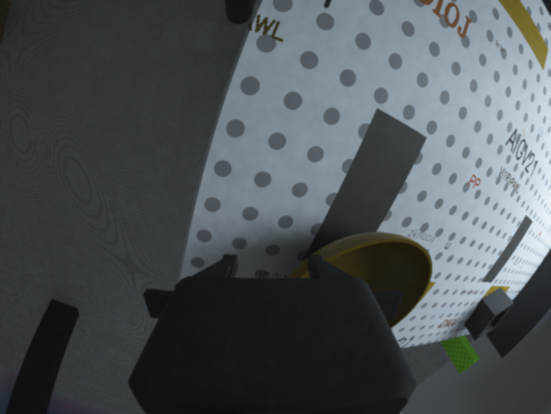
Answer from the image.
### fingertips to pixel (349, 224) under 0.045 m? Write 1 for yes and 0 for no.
0

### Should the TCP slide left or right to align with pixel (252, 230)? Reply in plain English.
To grasp pixel (252, 230), the jaws have to slide left.

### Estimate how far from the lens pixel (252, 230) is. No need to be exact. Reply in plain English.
In camera coordinates, pixel (252, 230) has a depth of 0.20 m.

